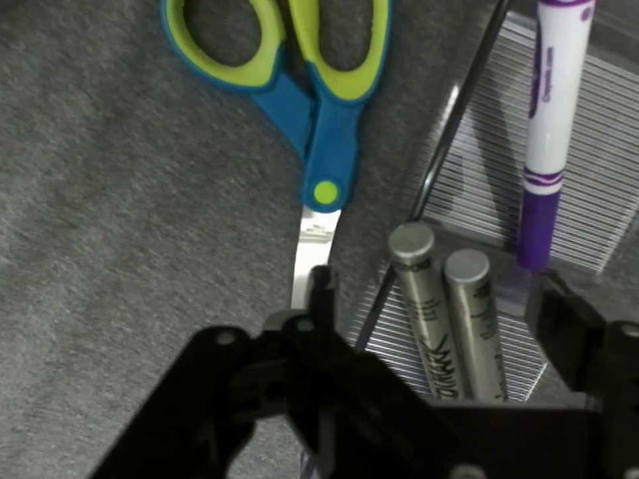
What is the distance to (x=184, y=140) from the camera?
8.04 inches

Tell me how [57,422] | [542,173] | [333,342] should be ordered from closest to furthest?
[333,342] → [542,173] → [57,422]

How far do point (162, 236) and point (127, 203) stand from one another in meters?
0.02

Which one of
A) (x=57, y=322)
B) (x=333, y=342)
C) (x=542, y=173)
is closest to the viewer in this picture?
(x=333, y=342)

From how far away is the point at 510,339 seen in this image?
238mm

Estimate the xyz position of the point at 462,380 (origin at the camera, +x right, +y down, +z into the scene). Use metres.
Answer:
(0.057, 0.057, 0.192)

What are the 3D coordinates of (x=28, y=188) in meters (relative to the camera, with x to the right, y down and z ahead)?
(-0.119, -0.021, 0.209)

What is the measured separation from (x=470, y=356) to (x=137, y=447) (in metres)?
0.13

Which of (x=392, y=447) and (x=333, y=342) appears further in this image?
(x=333, y=342)

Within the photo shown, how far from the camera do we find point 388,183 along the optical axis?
214mm

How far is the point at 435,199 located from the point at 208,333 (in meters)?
0.13

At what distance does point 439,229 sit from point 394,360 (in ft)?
0.24

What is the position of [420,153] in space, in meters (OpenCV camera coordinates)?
(0.044, -0.037, 0.209)

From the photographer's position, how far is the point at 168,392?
9.7 centimetres

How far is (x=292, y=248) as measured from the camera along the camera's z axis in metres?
0.22

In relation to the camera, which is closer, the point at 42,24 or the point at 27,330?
the point at 42,24

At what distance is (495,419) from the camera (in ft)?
0.29

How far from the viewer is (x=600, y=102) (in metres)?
0.20

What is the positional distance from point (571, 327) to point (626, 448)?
0.225 ft

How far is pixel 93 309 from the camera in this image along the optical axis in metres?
0.23

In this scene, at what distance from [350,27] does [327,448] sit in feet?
0.51

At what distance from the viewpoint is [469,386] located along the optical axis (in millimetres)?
193
